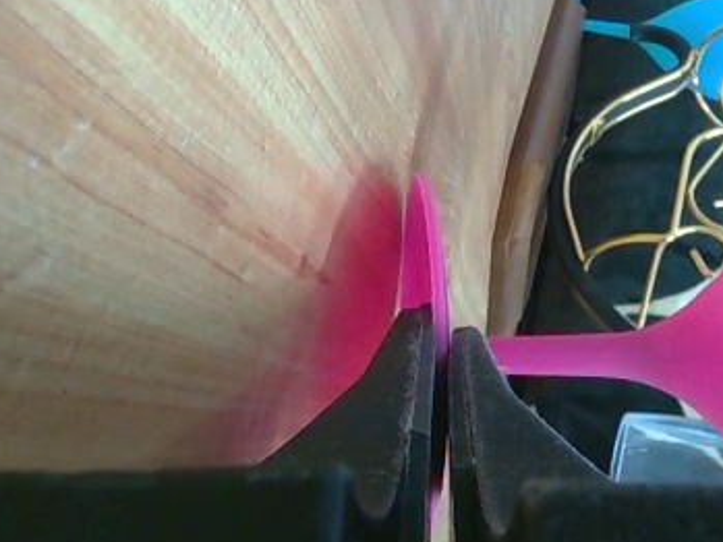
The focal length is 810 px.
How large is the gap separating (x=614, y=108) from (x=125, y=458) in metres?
0.463

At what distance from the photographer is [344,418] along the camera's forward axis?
9.6cm

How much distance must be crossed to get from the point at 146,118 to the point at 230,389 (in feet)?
0.151

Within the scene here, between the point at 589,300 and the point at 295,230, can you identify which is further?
the point at 589,300

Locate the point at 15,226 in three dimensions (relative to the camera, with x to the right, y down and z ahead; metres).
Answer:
(-0.026, -0.003, 0.064)

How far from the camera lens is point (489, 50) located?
0.265 meters

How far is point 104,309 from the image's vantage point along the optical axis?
0.078m

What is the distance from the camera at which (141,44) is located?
74 mm

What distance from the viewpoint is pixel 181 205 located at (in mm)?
88

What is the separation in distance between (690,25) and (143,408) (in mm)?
565

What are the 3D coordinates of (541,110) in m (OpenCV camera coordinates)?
(0.095, -0.085, 0.416)

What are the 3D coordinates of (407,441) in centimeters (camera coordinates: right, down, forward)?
(0.5, 1.9, 8.9)

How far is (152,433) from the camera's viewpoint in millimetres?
93

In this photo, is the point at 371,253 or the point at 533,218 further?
the point at 533,218

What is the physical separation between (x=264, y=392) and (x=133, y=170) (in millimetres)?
56

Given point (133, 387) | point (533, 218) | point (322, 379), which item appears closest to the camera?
point (133, 387)

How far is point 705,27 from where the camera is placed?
548 mm

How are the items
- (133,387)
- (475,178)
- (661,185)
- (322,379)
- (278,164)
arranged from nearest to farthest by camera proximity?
(133,387), (278,164), (322,379), (475,178), (661,185)

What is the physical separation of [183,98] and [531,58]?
0.341m

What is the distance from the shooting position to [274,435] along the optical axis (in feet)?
0.441

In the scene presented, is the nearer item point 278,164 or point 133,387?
point 133,387

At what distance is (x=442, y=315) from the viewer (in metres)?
0.143
